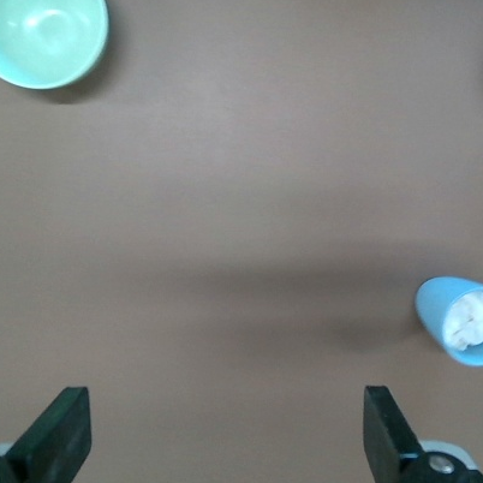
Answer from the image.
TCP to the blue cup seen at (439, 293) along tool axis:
32.7 cm
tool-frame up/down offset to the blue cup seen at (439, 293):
down 4.5 cm
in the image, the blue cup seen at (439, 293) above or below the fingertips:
above
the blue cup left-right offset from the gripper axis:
right 20.3 cm
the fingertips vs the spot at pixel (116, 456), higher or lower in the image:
higher
